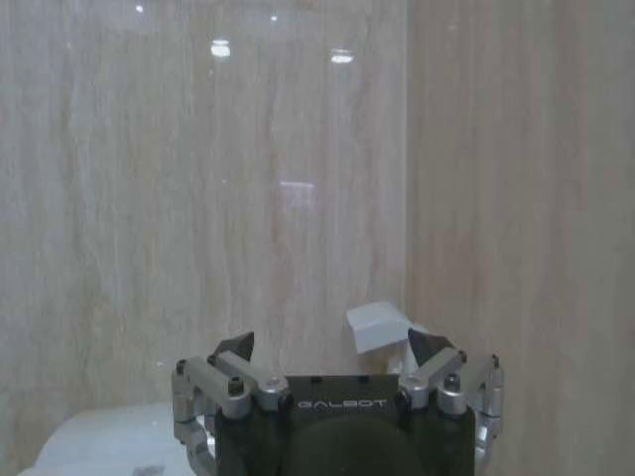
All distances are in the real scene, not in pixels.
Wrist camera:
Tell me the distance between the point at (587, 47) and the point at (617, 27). About 1.0in.
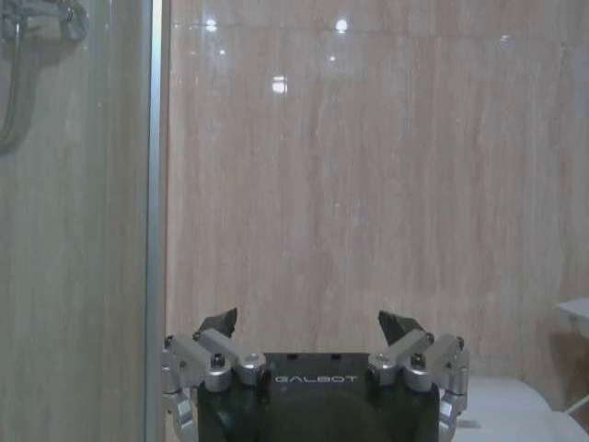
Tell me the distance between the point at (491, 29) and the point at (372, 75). About 12.6in.
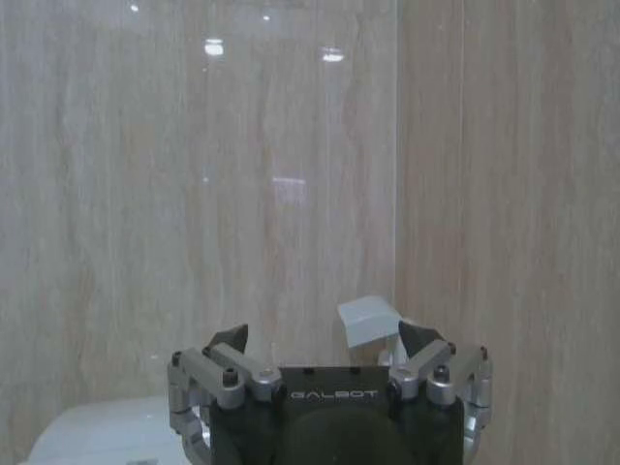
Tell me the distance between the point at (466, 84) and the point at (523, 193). About 6.7in.
